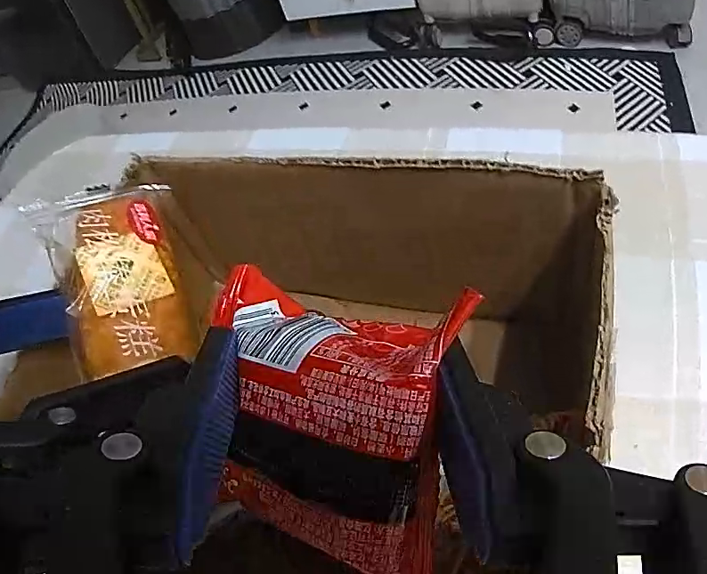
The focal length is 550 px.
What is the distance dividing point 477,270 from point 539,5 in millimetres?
1227

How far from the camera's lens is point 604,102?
1.07m

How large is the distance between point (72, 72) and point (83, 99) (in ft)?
0.81

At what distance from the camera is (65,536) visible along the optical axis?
0.192ft

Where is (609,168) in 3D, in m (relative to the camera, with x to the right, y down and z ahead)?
(0.161, -0.069, 0.309)

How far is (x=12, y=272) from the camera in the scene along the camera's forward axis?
1.281 feet

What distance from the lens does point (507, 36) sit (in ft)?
4.15

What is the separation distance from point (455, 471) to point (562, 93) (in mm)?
1217

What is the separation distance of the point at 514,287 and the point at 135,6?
1857 mm

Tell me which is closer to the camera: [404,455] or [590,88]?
[404,455]

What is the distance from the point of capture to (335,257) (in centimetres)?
25.5

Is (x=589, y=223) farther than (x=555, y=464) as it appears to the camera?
Yes

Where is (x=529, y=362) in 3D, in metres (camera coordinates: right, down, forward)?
(0.082, 0.037, 0.248)

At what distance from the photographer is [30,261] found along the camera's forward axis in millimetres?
392

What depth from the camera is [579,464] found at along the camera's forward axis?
75 mm

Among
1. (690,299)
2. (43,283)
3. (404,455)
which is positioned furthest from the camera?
(43,283)

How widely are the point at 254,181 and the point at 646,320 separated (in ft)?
0.66

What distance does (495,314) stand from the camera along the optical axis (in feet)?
0.84

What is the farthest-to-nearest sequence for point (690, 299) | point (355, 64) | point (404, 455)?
point (355, 64) > point (690, 299) > point (404, 455)

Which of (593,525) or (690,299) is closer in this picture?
(593,525)

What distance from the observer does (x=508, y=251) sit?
0.21 m

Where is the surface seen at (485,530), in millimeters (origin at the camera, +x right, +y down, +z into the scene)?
(19, 35, 71)

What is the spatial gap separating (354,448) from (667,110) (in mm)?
1213
